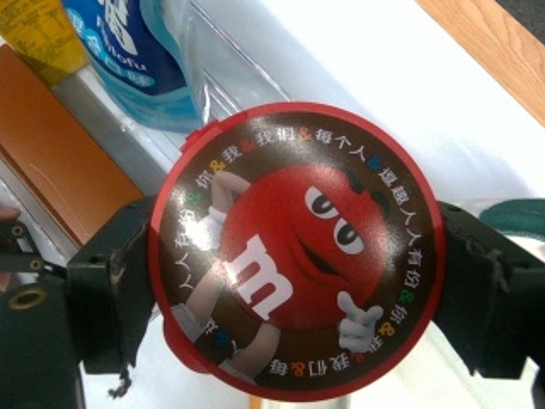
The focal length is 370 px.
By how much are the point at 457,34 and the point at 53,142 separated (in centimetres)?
35.8

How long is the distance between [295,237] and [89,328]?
0.148 ft

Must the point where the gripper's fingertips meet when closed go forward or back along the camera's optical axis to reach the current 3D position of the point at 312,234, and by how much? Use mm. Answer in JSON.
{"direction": "back", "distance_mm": 30}

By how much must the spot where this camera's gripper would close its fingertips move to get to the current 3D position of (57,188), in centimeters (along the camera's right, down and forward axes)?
(-12.8, -1.6, 9.6)

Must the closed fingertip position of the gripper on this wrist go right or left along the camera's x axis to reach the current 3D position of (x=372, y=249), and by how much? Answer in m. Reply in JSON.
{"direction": "right", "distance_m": 0.020}

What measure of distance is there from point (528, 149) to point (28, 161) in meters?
0.374

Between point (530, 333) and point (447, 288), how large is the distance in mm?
17

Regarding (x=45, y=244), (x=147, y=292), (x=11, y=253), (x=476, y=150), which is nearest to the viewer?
(x=147, y=292)

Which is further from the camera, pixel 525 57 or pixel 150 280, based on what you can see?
pixel 525 57

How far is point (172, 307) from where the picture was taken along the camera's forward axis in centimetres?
8.1

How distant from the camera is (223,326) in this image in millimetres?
81

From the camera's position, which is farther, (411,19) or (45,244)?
(411,19)

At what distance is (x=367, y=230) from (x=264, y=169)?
26mm

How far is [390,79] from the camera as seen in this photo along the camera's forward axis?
318 millimetres

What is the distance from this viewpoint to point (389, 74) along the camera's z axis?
1.046ft

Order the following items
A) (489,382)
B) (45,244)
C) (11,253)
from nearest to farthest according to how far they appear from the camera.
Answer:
(11,253)
(45,244)
(489,382)

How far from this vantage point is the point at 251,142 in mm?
81

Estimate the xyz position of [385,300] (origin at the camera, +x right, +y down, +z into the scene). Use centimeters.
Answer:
(2.5, 2.1, 8.3)

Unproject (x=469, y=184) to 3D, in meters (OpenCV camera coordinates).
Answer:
(0.157, -0.016, 0.307)

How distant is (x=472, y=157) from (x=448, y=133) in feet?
0.089

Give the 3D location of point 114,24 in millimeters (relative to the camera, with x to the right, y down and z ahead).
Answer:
(-65, -75, 149)

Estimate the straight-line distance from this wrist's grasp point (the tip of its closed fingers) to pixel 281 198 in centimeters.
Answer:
3.1

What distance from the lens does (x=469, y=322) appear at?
0.077 m

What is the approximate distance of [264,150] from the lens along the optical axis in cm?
8.2

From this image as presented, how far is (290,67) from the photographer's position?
1.017 ft

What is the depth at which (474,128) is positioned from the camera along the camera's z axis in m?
0.317

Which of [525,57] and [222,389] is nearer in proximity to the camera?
[222,389]
